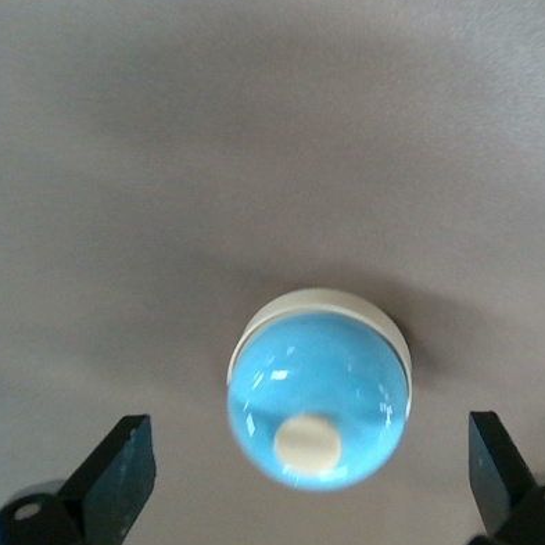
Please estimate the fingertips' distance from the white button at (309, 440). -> approx 1.4cm
